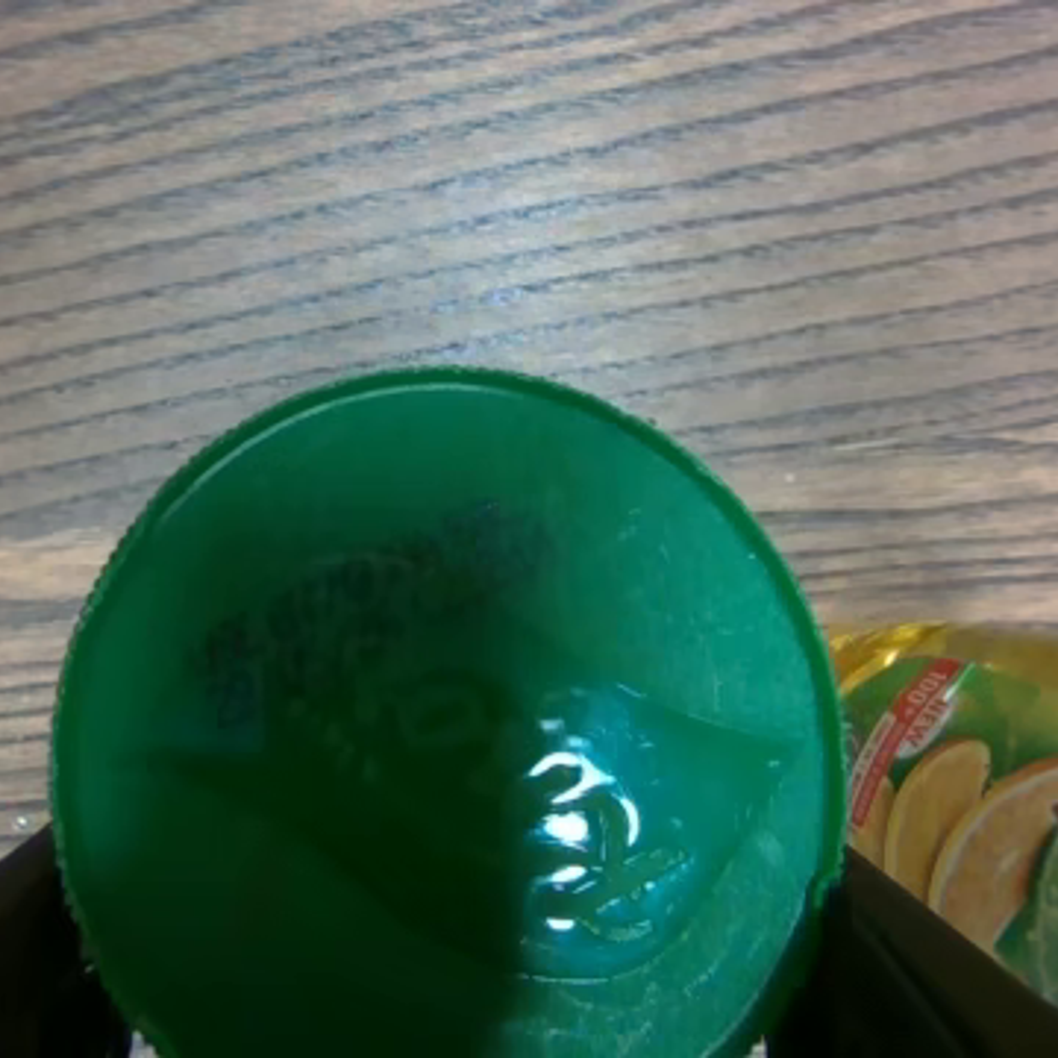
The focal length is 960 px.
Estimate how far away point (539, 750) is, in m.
0.08
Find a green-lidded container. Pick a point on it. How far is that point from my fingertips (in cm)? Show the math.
Where the fingertips would meet: at (423, 869), depth ~ 9.5 cm
Green-lidded container: at (445, 750), depth ~ 8.5 cm
Ahead = object depth - fingertip depth = 8.5 - 9.5 = -1.0 cm
Right of the fingertips ~ 0.2 cm
Down from the fingertips ~ -1.4 cm
Distance = sqrt(ahead**2 + right**2 + down**2) = sqrt((-1.0)**2 + 0.2**2 + (-1.4)**2) = 1.7 cm
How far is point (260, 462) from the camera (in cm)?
8.9
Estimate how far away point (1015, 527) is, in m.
0.18
